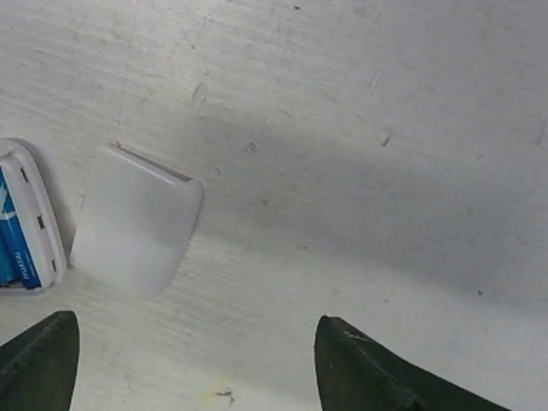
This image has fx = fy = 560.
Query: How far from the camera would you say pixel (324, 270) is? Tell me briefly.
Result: 184 mm.
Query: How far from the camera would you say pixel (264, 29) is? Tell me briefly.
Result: 154 mm.
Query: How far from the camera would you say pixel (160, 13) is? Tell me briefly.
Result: 155 mm.
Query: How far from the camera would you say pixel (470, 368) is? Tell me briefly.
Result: 194 mm.
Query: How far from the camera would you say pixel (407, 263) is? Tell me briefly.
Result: 180 mm.
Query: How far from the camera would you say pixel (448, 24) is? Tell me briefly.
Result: 149 mm.
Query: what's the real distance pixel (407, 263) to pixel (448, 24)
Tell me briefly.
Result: Best guess: 70 mm.
